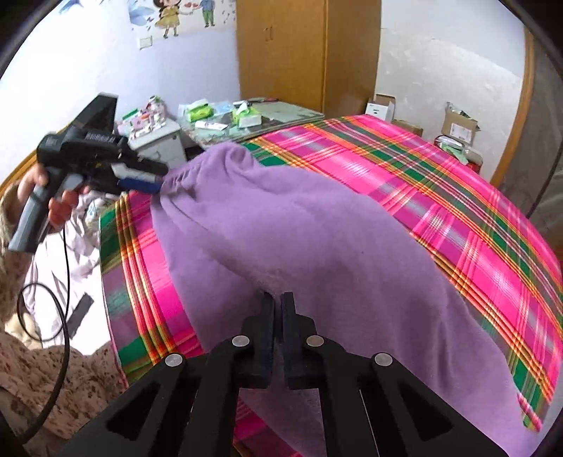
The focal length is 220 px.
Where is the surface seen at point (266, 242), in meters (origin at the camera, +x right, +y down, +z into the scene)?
(-0.012, 0.001, 0.190)

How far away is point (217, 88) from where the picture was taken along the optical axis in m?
1.273

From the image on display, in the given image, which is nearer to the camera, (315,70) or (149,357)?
(149,357)

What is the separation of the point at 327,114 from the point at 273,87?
40.8 centimetres

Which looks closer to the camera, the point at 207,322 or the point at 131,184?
the point at 207,322

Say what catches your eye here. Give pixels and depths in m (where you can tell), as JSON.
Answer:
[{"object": "black cable", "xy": [68, 281]}, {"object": "white nightstand", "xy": [158, 141], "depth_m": 0.860}, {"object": "wooden wardrobe", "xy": [306, 53]}, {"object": "purple garment", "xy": [299, 239]}]

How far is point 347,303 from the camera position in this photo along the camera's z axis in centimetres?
15.9

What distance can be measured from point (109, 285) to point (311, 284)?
0.231 m

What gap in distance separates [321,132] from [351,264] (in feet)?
1.216

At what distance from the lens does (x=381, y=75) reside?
3.364 ft

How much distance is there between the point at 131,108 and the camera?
3.180 ft

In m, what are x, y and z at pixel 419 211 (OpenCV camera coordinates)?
(0.201, -0.044, 0.268)

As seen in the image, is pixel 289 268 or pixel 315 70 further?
pixel 315 70

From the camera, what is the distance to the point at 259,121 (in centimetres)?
79.4

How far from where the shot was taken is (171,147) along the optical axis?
937 mm

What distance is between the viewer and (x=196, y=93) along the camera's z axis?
120.2 centimetres

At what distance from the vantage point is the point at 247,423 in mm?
119

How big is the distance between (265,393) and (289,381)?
8.0 cm
